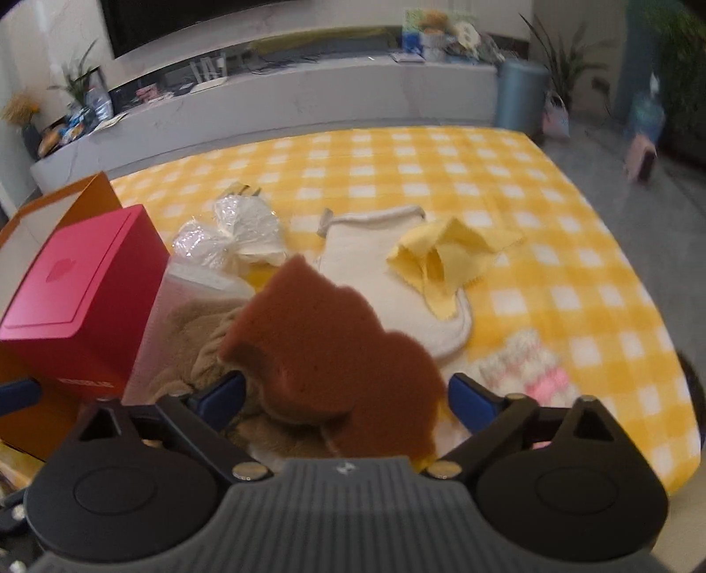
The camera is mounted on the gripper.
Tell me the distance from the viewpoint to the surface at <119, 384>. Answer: About 17.1 centimeters.
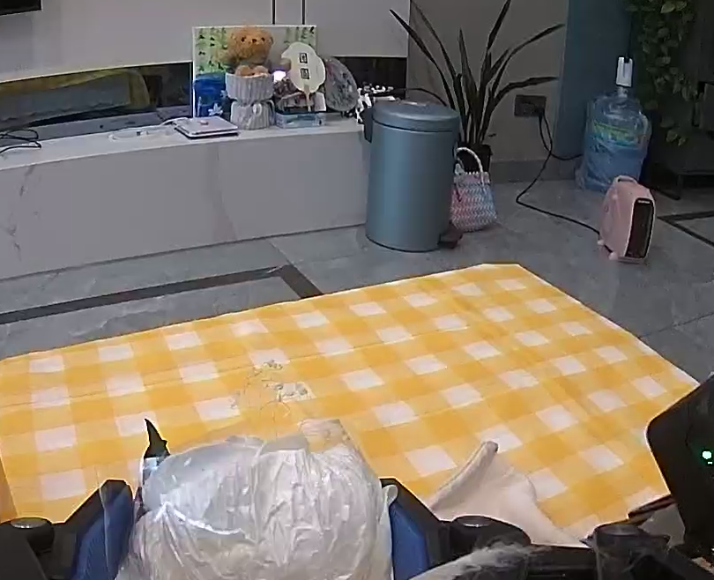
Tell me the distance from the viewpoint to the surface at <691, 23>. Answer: About 242.2 centimeters.
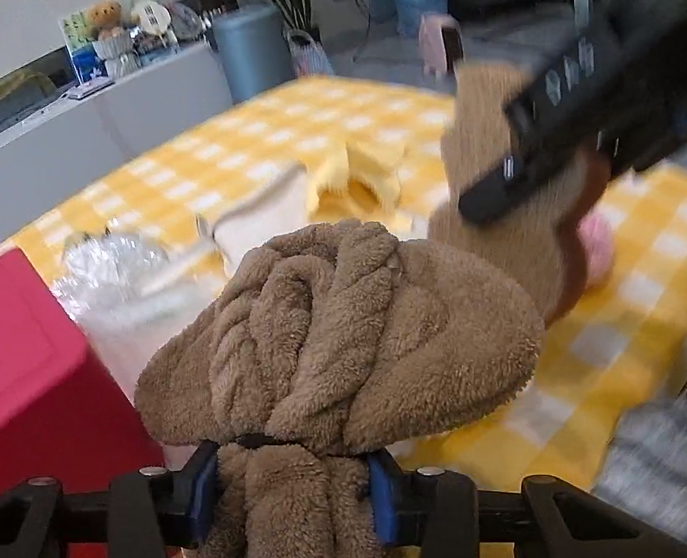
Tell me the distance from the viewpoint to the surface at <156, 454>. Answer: About 16.3 centimeters.
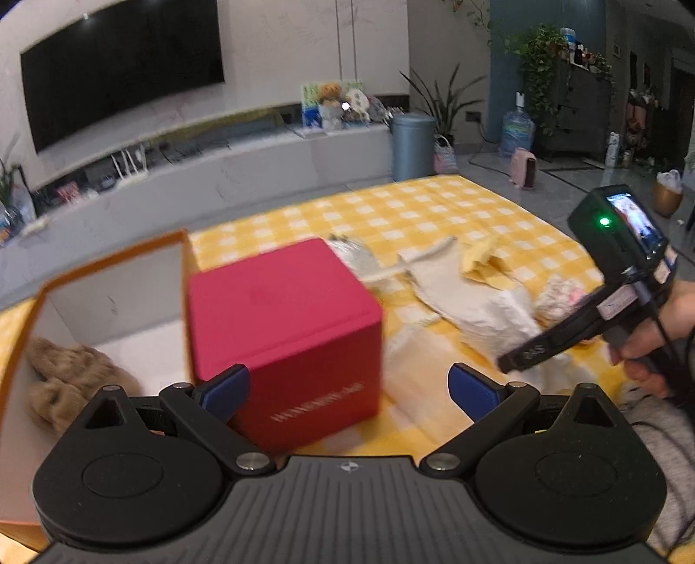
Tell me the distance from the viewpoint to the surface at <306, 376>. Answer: About 19.1 centimeters.
